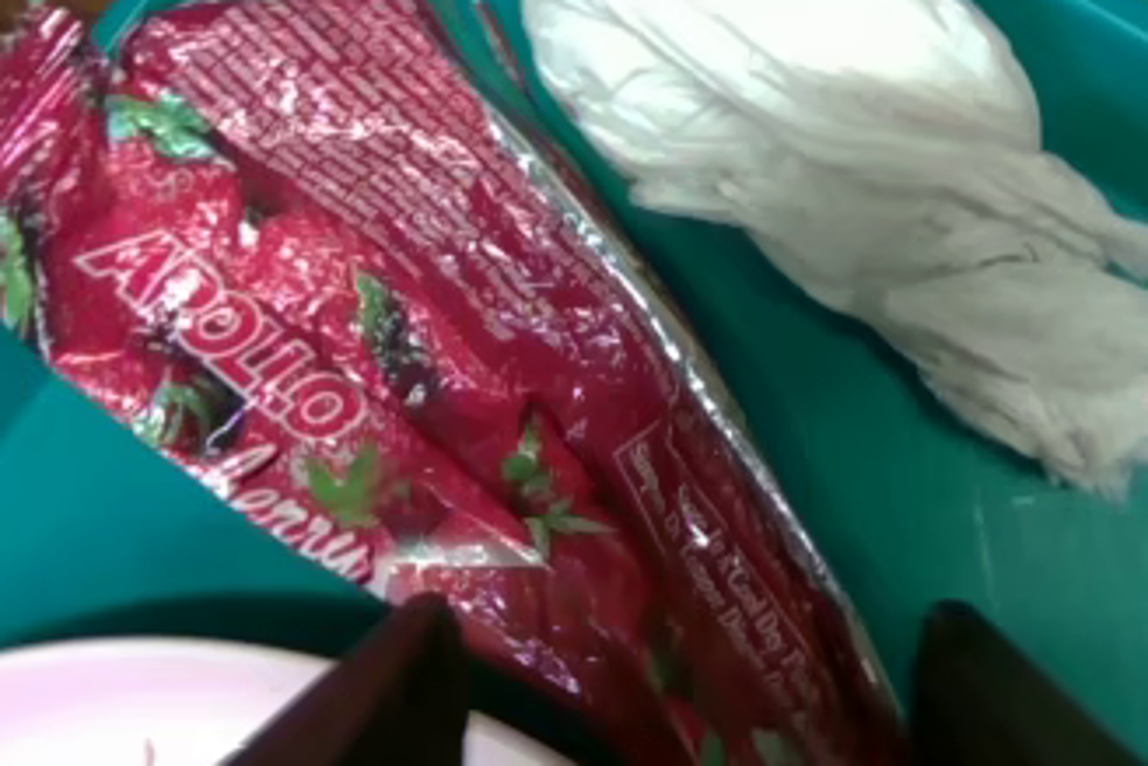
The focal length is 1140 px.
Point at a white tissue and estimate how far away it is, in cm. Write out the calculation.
Position in the image: (799, 92)
Edge pixels: (782, 266), (968, 8)
Size in the image = √((968 − 782)² + (266 − 8)²) = 318 px
True size ≈ 3.2 cm
Depth = focal length × true size ÷ size in the image = 1140 × 3.2 ÷ 318 = 11.5 cm
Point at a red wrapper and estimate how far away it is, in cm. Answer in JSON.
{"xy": [253, 218], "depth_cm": 12.1}
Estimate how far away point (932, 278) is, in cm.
11.3
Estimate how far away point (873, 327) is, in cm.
12.1
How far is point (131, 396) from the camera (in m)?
0.12
